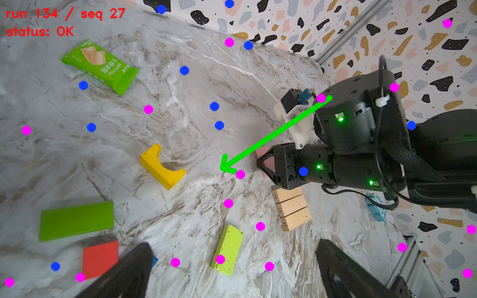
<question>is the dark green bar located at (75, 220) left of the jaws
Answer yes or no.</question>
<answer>yes</answer>
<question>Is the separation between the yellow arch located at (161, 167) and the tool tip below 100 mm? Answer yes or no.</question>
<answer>no</answer>
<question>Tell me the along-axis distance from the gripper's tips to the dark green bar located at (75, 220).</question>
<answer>approximately 75 mm</answer>
